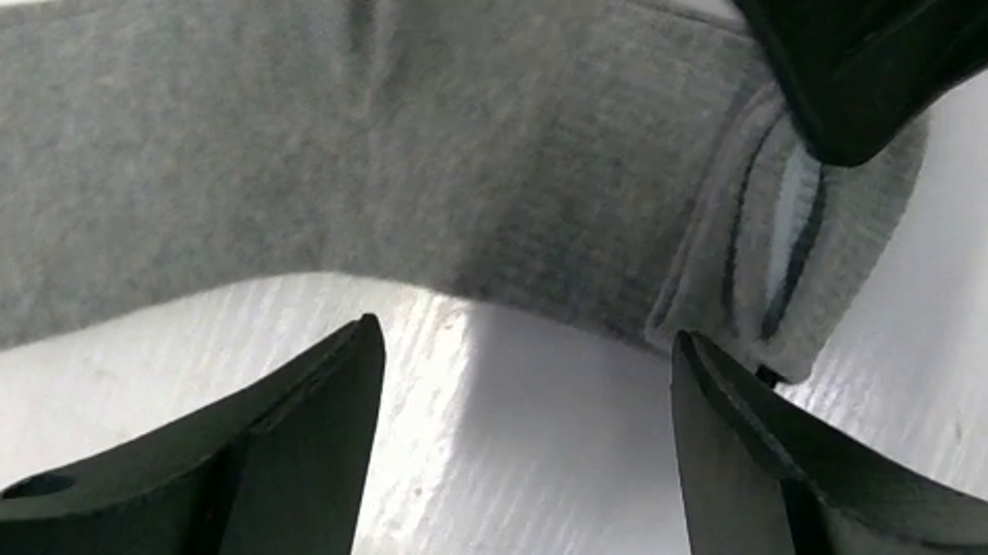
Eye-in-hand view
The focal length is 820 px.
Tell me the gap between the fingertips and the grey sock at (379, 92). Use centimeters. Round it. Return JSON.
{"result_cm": 8}
